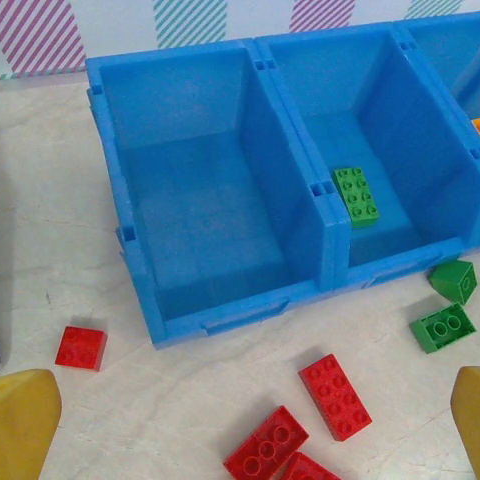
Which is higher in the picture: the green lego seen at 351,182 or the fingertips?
the green lego seen at 351,182
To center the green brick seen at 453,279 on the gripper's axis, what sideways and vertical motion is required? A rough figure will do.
right 20 cm, down 13 cm
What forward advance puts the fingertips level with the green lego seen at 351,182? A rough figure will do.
34 cm
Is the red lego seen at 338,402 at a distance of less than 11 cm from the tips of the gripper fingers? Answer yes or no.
no
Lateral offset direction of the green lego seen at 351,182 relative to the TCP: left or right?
right
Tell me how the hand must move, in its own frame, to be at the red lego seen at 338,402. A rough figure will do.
right 7 cm, down 19 cm, forward 17 cm
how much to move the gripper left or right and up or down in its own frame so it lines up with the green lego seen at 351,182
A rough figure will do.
right 11 cm, down 6 cm
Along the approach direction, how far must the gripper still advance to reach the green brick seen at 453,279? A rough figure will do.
26 cm
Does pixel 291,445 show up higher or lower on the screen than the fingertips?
lower
